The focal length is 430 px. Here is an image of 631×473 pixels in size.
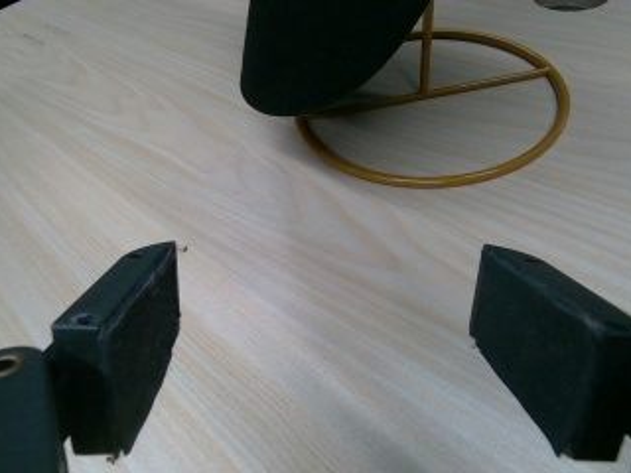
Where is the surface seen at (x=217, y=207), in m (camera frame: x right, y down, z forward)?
(-0.054, -0.016, 0.233)

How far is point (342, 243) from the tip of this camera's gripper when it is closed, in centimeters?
9.6

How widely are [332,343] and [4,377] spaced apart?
133mm

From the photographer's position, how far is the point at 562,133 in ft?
0.784

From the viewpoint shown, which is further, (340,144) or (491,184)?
(340,144)

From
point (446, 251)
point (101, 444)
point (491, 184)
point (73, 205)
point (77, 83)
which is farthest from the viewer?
point (77, 83)

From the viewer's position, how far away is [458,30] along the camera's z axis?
0.312m

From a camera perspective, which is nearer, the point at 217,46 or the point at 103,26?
the point at 217,46

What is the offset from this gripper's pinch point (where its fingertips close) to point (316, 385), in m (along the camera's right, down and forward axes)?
(0.000, 0.051, 0.052)

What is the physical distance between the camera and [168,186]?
24.9 cm

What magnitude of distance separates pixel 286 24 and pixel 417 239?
0.109m

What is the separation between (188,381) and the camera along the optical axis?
0.171 m

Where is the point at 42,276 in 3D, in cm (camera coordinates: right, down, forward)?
(-14.4, 2.1, 21.5)

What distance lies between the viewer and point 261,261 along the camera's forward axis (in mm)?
206

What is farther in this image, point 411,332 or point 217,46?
point 217,46

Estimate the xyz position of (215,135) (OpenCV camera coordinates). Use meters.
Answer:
(-0.065, -0.066, 0.276)

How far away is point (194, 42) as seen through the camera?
1.196 feet

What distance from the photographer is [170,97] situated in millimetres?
313

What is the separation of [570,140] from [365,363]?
0.541 ft

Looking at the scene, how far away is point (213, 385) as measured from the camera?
0.555 ft

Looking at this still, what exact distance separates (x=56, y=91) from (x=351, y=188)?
0.279 metres

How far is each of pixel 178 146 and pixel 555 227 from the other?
216 mm

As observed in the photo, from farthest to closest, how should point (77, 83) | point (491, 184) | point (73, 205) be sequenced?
point (77, 83), point (73, 205), point (491, 184)

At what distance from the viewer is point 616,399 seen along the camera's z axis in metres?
0.069

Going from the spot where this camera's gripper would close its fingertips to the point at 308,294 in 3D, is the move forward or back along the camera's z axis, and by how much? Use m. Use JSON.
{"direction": "forward", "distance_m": 0.079}

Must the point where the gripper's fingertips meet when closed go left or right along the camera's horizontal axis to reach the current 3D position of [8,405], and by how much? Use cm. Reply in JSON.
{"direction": "left", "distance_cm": 3.8}

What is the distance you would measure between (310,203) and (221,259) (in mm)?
55
